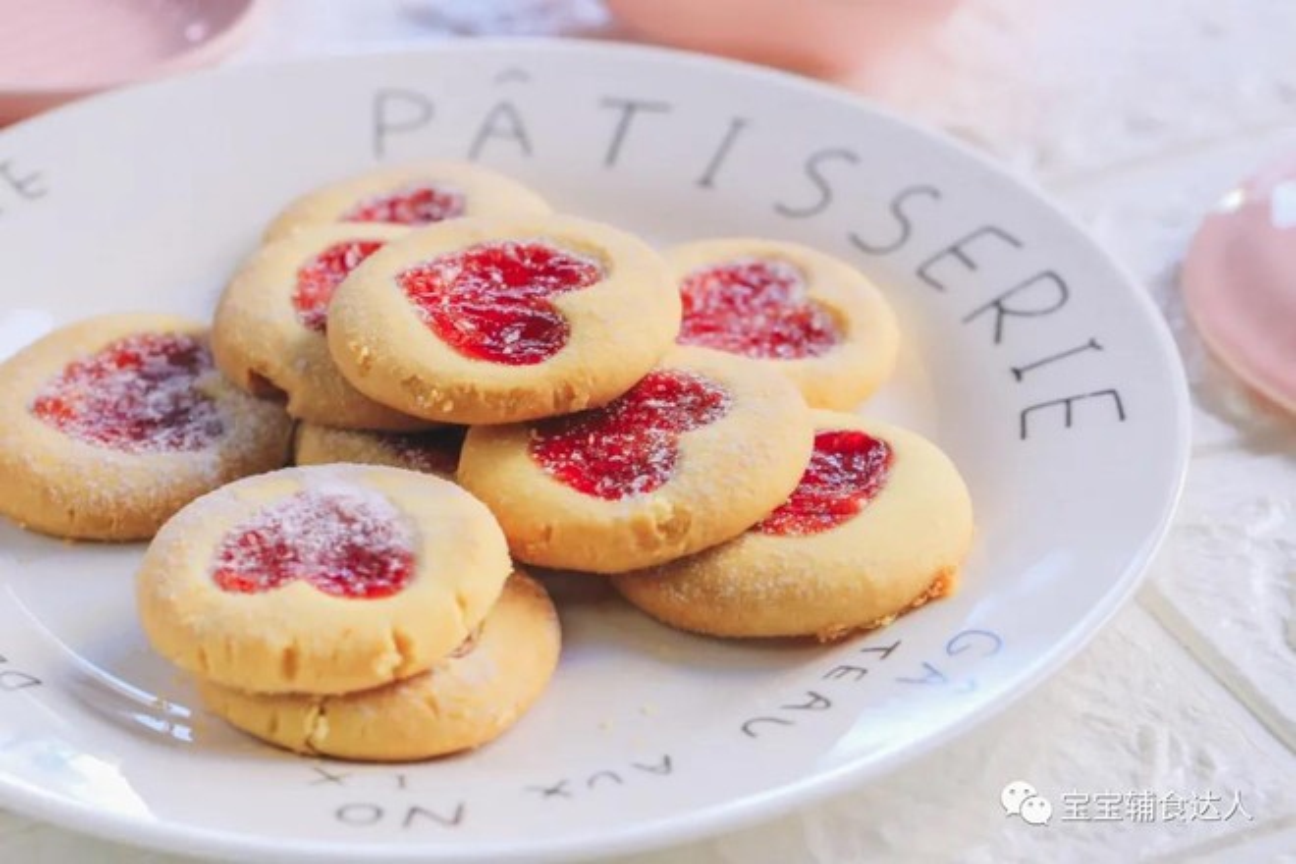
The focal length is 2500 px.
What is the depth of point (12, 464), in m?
0.40
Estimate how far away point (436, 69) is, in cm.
49.6
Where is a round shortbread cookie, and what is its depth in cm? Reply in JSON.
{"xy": [321, 580], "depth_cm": 35.6}
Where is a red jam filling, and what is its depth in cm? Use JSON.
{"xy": [499, 299], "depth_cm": 40.0}
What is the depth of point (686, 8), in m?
0.53
